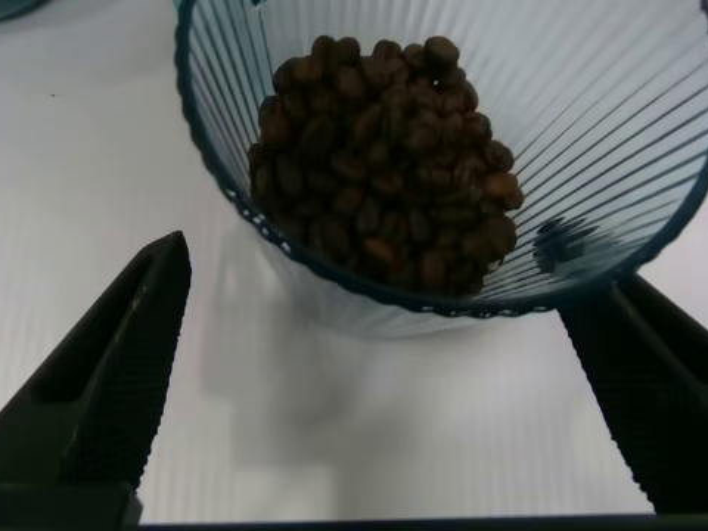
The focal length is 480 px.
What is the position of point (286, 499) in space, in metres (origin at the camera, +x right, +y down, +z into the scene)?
(-0.021, 0.073, 0.147)

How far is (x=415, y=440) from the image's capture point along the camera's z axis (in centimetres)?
15.5

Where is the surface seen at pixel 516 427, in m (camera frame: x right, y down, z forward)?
(0.054, 0.053, 0.160)

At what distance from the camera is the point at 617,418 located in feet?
0.312

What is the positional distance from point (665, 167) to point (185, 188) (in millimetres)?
141

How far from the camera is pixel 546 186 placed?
4.51 inches

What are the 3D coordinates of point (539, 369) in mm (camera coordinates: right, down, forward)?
(63, 35, 165)

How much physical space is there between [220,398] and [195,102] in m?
0.110

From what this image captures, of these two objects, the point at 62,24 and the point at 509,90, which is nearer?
the point at 509,90

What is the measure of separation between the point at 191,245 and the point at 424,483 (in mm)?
110

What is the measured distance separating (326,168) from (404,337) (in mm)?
72

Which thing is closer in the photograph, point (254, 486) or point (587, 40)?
point (587, 40)

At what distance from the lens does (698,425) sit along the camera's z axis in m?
0.075

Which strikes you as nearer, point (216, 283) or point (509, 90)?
point (509, 90)

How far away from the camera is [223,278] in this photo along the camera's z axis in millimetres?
160

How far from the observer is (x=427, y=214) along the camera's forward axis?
117 mm

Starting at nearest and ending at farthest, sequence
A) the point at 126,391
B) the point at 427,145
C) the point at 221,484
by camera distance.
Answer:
1. the point at 126,391
2. the point at 427,145
3. the point at 221,484

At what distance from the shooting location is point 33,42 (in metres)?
0.172

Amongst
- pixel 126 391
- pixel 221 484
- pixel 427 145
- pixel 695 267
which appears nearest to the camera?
pixel 126 391

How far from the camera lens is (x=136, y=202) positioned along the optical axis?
16.3 centimetres

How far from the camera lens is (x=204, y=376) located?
0.153 meters
